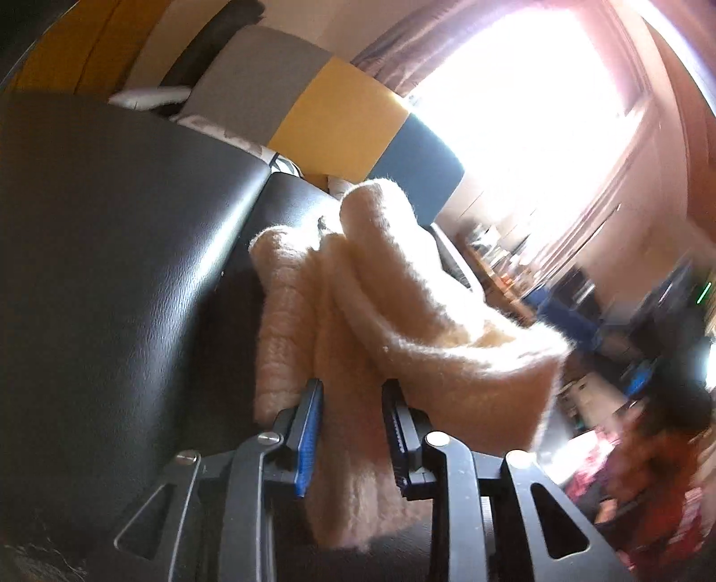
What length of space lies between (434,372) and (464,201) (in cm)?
159.6

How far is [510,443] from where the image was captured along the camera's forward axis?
103mm

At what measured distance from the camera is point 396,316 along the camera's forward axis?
0.146 metres

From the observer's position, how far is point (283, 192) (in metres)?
0.395

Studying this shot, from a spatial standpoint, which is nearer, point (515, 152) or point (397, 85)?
point (397, 85)

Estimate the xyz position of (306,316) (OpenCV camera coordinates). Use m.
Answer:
(-0.025, 0.003, 0.152)

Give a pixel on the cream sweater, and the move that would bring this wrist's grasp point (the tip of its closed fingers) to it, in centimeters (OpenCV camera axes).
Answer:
(358,314), offset (0.3, -3.2, 1.7)

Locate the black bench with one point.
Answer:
(112, 246)

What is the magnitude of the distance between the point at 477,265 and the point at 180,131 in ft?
4.762

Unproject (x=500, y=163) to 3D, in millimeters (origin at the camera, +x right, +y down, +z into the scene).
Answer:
(894, -885, 1322)

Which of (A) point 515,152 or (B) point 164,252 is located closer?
(B) point 164,252

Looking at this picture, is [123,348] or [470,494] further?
[123,348]

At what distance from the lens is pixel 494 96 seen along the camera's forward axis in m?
1.047

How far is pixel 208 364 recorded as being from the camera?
5.92 inches

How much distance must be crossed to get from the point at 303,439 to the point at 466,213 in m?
1.682

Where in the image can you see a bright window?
(537,111)

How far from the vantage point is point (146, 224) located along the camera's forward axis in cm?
18.4

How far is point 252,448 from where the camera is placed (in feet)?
0.242

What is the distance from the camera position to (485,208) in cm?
147.8

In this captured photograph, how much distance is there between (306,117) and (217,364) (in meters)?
0.989
